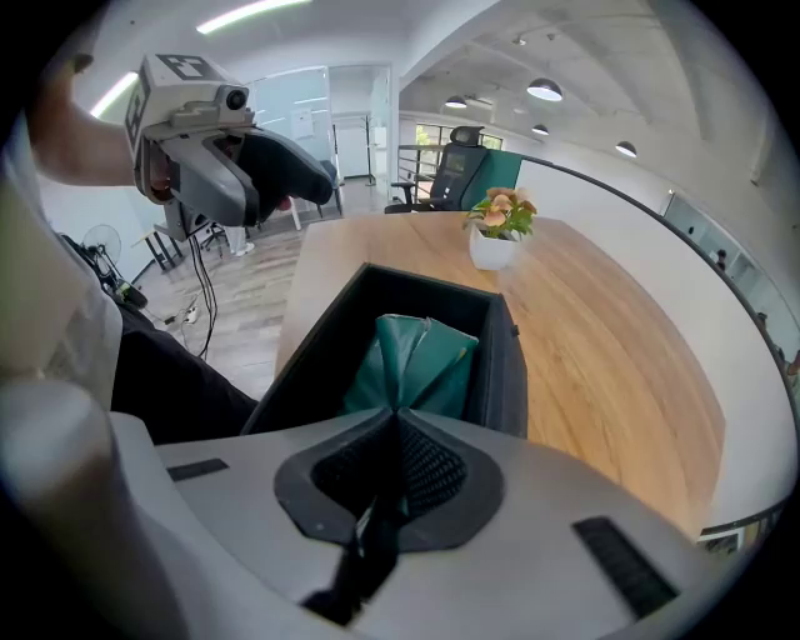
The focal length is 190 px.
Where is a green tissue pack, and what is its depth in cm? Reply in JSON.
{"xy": [420, 351], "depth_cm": 13.5}
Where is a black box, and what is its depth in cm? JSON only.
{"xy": [506, 364], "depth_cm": 10.7}
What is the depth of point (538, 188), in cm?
72.2
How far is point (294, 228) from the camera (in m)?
2.427
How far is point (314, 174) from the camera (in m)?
0.119
